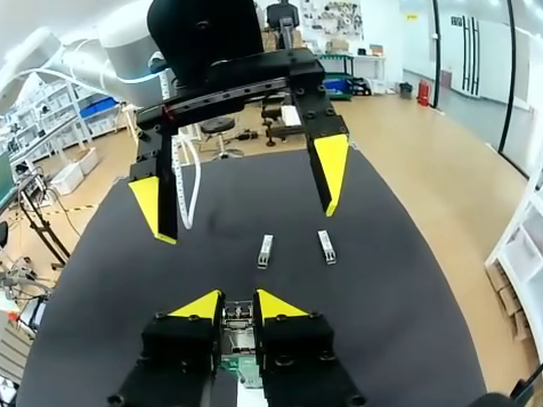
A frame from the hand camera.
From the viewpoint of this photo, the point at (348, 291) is 0.30 m away.
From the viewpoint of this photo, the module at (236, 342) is 0.11 m away.
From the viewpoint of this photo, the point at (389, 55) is 3.65 m away.
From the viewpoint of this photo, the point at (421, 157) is 2.00 m away.
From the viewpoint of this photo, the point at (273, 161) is 0.58 m away.
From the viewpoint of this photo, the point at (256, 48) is 0.14 m away.
